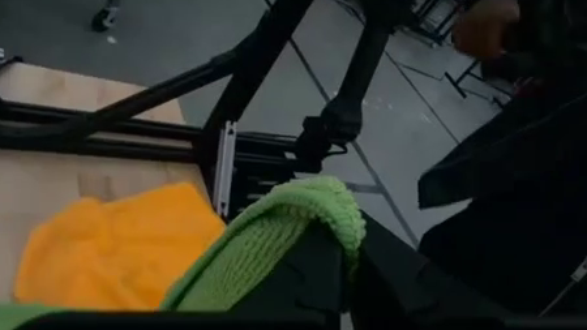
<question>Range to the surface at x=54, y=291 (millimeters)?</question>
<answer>~467 millimeters</answer>
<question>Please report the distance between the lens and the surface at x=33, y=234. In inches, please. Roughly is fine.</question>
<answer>~19 inches</answer>
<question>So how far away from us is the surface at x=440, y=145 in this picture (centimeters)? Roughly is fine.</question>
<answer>~386 centimeters</answer>
